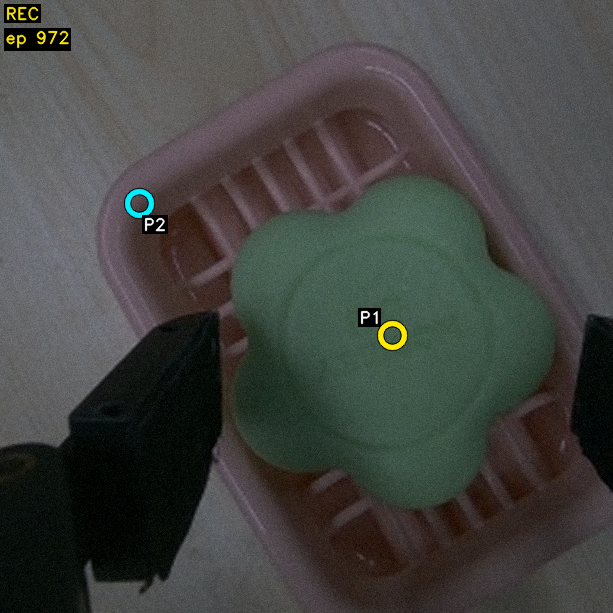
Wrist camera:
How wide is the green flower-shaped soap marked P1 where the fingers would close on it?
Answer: 5.8 centimeters.
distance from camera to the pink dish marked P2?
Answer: 12.3 centimeters.
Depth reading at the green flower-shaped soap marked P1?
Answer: 10.1 centimeters.
